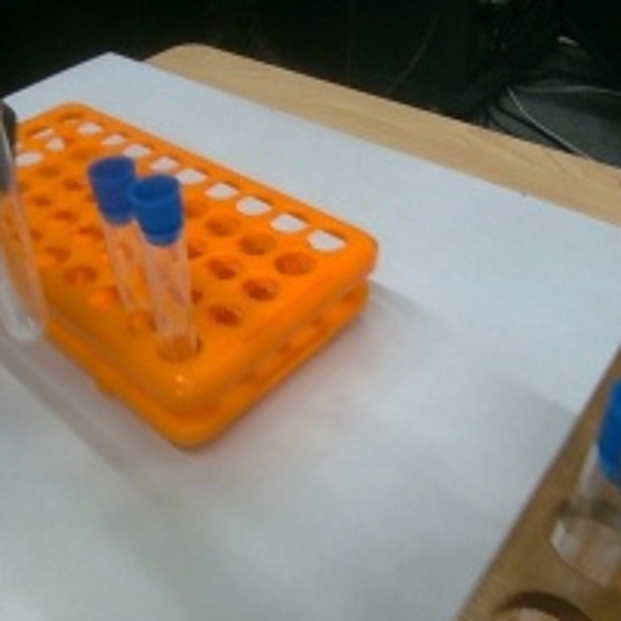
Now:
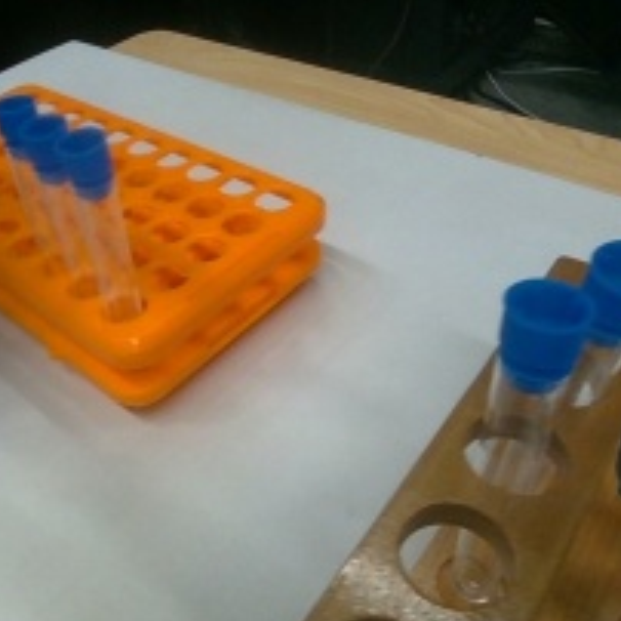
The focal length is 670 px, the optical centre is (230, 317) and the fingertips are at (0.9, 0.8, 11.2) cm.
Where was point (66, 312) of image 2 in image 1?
[117, 345]
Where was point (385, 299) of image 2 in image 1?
[434, 342]
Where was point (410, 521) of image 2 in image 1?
[498, 607]
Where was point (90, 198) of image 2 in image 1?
[159, 244]
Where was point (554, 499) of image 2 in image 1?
out of view
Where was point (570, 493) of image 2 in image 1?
out of view
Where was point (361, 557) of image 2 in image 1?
out of view
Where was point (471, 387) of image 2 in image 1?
[553, 463]
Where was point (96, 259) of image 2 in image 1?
[154, 296]
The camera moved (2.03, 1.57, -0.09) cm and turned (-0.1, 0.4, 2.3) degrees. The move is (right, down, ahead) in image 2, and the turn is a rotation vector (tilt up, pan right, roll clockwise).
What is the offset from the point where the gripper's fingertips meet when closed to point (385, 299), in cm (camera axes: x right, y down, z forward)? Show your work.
Match in image 1: (434, 342)
Lens distortion: small
Without the rotation = (434, 342) rotated by (0.1, -0.4, -2.3) degrees = (430, 333)
Shift in x = 430 − 385 = 45 px
Pixels from centre = 430 − 230 = 200 px
Depth = (focal length × move right − pixels from centre × move ahead) ÷ shift = (670 × 2.03 − 200 × (-0.09)) ÷ 45 = (1360.1 − (-18)) ÷ 45 = 1378.1 ÷ 45 = 30.6 cm
Right of the camera = (x − centre x) × depth ÷ focal length = (385 − 230) × 30.6 ÷ 670 = 7.1 cm
Down from the camera = (y − centre y) × depth ÷ focal length = (299 − 317) × 30.6 ÷ 670 = -0.8 cm
From the fingertips = (right, down, depth) − fingertips = (7.1, -0.8, 30.6) − (0.9, 0.8, 11.2) = (6.2, -1.6, 19.4) cm
Between the fingers? no
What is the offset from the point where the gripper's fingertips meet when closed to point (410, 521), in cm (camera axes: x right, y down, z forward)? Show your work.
Match in image 1: (498, 607)
Lens distortion: small
Without the rotation = (498, 607) rotated by (0.1, -0.4, -2.3) degrees = (504, 594)
Shift in x = 504 − 410 = 94 px
Pixels from centre = 504 − 230 = 274 px
Depth = (focal length × move right − pixels from centre × move ahead) ÷ shift = (670 × 2.03 − 274 × (-0.09)) ÷ 94 = (1360.1 − (-24.66)) ÷ 94 = 1384.76 ÷ 94 = 14.7 cm
Right of the camera = (x − centre x) × depth ÷ focal length = (410 − 230) × 14.7 ÷ 670 = 3.9 cm
Down from the camera = (y − centre y) × depth ÷ focal length = (521 − 317) × 14.7 ÷ 670 = 4.5 cm
From the fingertips = (right, down, depth) − fingertips = (3.9, 4.5, 14.7) − (0.9, 0.8, 11.2) = (3.0, 3.7, 3.5) cm
Between the fingers? no
